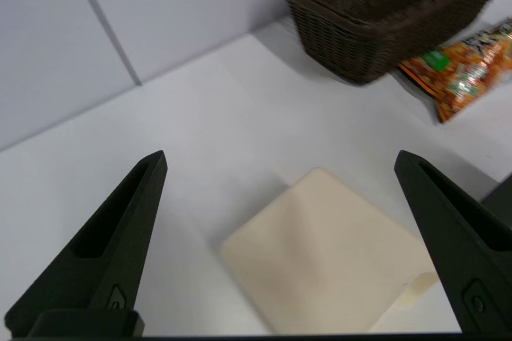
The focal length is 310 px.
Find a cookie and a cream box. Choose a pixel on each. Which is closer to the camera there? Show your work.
Cookie: pixel (470, 67), depth ≈ 34.2 cm
Cream box: pixel (328, 251), depth ≈ 20.9 cm
Comparison: 20.9 < 34.2
Answer: cream box
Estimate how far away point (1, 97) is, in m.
0.381
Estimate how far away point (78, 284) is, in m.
0.066
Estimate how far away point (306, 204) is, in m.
0.232
